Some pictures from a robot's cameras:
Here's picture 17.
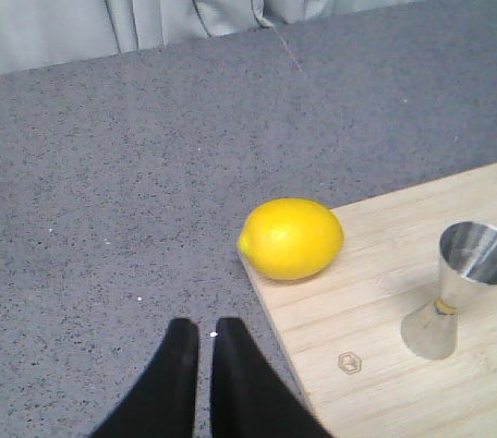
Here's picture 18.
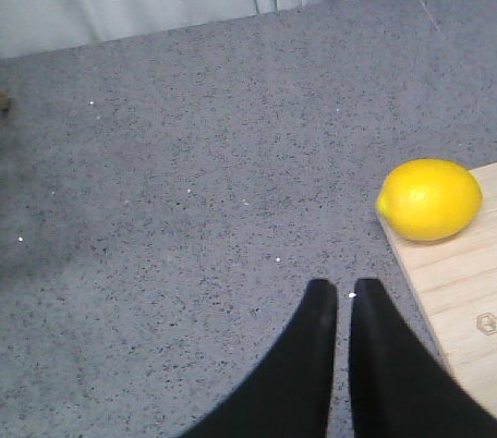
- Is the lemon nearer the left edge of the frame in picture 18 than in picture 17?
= no
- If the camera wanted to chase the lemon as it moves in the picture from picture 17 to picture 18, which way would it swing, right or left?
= right
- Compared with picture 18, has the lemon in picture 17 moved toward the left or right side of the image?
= left
